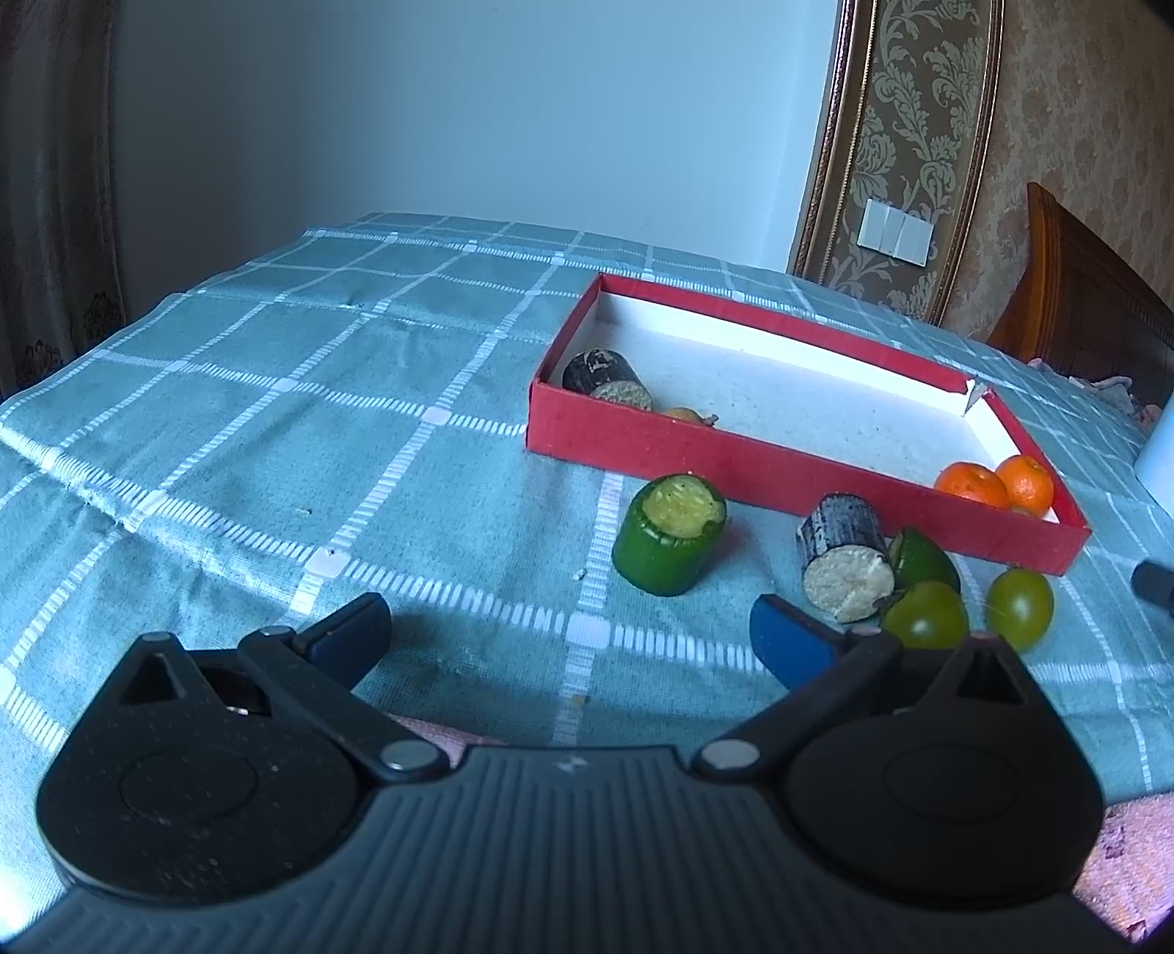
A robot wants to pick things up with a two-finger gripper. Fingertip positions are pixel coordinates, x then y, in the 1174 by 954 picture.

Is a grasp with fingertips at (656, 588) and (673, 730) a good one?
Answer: No

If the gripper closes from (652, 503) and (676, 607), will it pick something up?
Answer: Yes

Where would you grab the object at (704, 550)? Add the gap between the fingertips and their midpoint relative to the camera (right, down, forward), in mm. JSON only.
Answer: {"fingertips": [[591, 527], [737, 575]], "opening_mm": 54, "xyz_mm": [32, 30, 186]}

